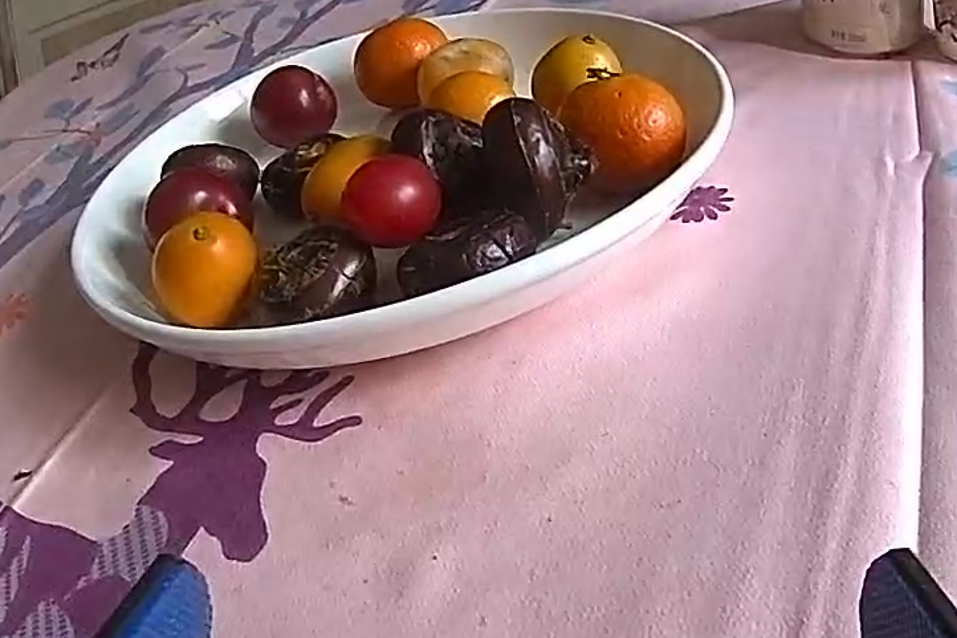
In standard image coordinates, is the x value of the red fruit at pixel (293,106) less than half the image width?
Answer:
yes
Were the photo printed and hung upside down on a wall, which of the cherry tomato at pixel (389,202) or the red fruit at pixel (293,106) would be seen nearer the ceiling?
Answer:
the cherry tomato
If the camera pans steadily, which direction, right or left, makes the white plate at pixel (109,256) drop out of view soonest?
Answer:
right
